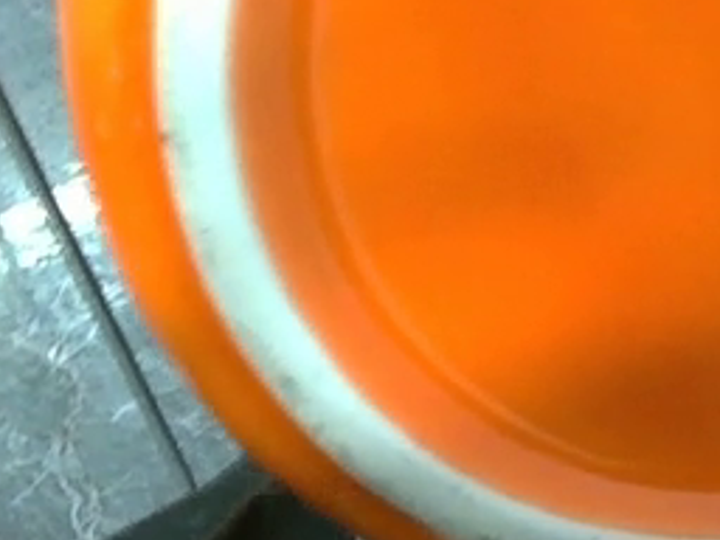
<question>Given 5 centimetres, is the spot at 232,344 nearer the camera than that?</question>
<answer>No.</answer>
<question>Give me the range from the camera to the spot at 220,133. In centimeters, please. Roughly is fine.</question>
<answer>Approximately 7 centimetres.</answer>
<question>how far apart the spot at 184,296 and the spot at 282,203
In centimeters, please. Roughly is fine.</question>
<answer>Approximately 1 centimetre.</answer>
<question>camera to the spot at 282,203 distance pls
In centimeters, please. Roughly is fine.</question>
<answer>Approximately 7 centimetres.</answer>
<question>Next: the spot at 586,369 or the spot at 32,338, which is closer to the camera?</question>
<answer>The spot at 586,369.</answer>
